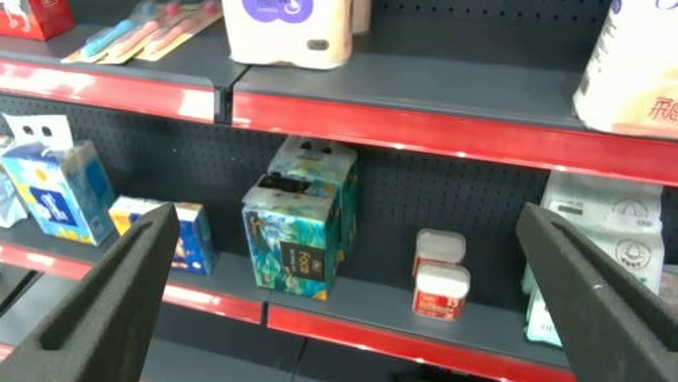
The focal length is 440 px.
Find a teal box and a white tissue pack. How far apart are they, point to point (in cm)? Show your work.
Teal box: at (288, 206), depth: about 66.0 cm
White tissue pack: at (286, 19), depth: about 50.8 cm
Difference across the image: about 20.5 cm
Depth difference = 66.0 - 50.8 = 15.2 cm
Total distance = sqrt(difference across the image^2 + depth difference^2) = sqrt(20.5^2 + 15.2^2) = 25.5 cm
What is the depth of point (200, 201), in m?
0.952
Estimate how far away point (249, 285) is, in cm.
78.5
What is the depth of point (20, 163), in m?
0.759
